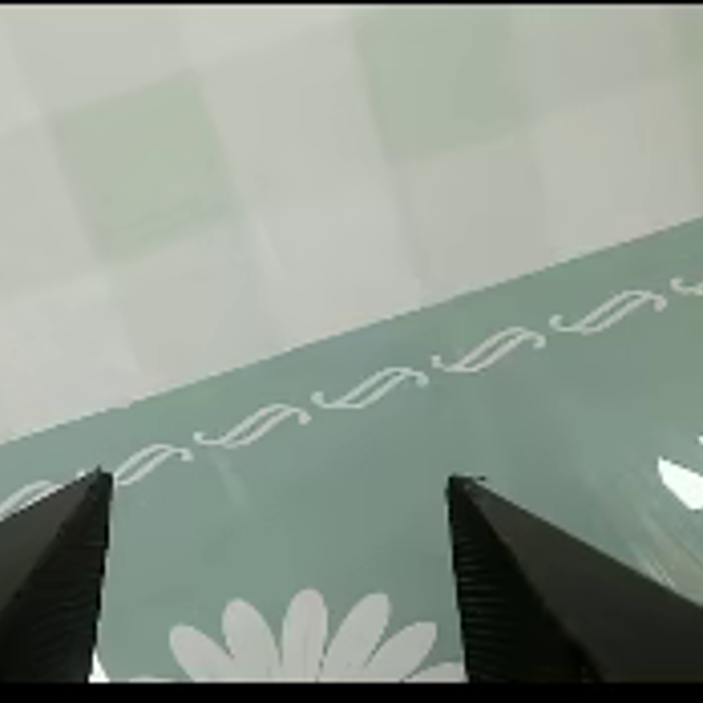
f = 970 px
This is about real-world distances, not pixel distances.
line length the spot at (393, 349) to the spot at (66, 264): 0.090m.
sensor-to-spot at (507, 119) distance: 0.250m.
the spot at (393, 349) range from camera: 0.267m.
range the spot at (300, 317) to the spot at (507, 119): 0.073m.
depth to the spot at (486, 333): 0.270m.
the spot at (300, 317) camera range: 0.259m.
camera depth of the spot at (252, 599): 0.288m.
